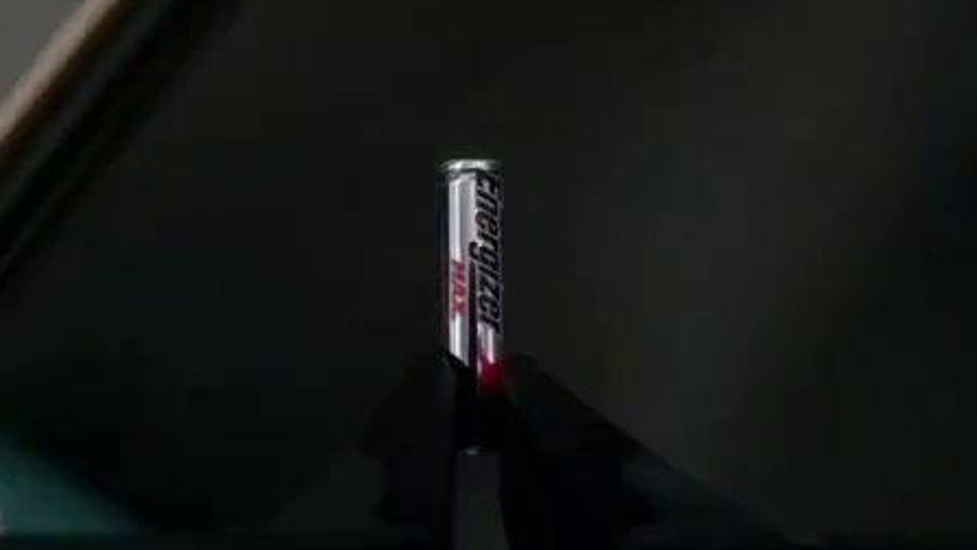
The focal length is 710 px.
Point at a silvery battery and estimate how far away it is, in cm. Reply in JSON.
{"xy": [474, 188], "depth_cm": 10.4}
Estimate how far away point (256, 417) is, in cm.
25.3
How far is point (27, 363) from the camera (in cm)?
26.1
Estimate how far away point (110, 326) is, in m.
0.261
